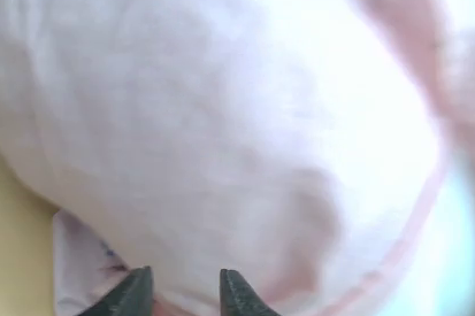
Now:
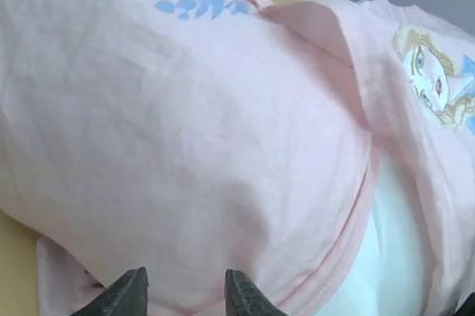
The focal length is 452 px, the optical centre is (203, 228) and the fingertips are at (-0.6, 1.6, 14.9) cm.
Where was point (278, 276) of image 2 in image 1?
[341, 277]
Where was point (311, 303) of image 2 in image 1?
[369, 308]
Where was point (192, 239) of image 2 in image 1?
[248, 231]
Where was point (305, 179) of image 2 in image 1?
[381, 169]
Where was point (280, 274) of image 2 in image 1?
[343, 274]
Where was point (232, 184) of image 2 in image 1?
[305, 171]
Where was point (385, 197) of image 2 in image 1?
[457, 193]
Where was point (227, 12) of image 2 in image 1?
out of view
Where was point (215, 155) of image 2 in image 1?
[288, 136]
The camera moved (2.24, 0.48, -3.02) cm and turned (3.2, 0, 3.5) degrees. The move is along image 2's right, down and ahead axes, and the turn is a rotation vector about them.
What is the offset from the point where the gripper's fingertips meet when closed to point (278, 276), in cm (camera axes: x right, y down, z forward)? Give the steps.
Same point in image 1: (341, 277)
Lens distortion: small
Without the rotation = (341, 277) rotated by (-3.2, 0, -3.5) degrees = (346, 294)
Shift in x = 346 - 278 = 68 px
Pixels from centre = 346 - 203 = 143 px
Depth = (focal length * move right - pixels from centre * move ahead) / shift = (452 * 2.24 - 143 * (-3.02)) / 68 = (1012.48 - (-431.86)) / 68 = 1444.34 / 68 = 21.2 cm
Right of the camera = (x - centre x) * depth / focal length = (278 - 203) * 21.2 / 452 = 3.5 cm
Down from the camera = (y - centre y) * depth / focal length = (276 - 228) * 21.2 / 452 = 2.3 cm
Offset = (right, down, depth) - fingertips = (3.5, 2.3, 21.2) - (-0.6, 1.6, 14.9) = (4.1, 0.7, 6.3) cm
If I closed now, would that point be between the fingertips? no
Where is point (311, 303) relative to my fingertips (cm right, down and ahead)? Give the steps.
Same point in image 1: (369, 308)
Lens distortion: small
Without the rotation = (369, 308) rotated by (-3.2, 0, -3.5) degrees = (376, 324)
Shift in x = 376 - 311 = 65 px
Pixels from centre = 376 - 203 = 173 px
Depth = (focal length * move right - pixels from centre * move ahead) / shift = (452 * 2.24 - 173 * (-3.02)) / 65 = (1012.48 - (-522.46)) / 65 = 1534.94 / 65 = 23.6 cm
Right of the camera = (x - centre x) * depth / focal length = (311 - 203) * 23.6 / 452 = 5.6 cm
Down from the camera = (y - centre y) * depth / focal length = (303 - 228) * 23.6 / 452 = 3.9 cm
Offset = (right, down, depth) - fingertips = (5.6, 3.9, 23.6) - (-0.6, 1.6, 14.9) = (6.2, 2.3, 8.7) cm
If I closed now, would that point be between the fingertips? no
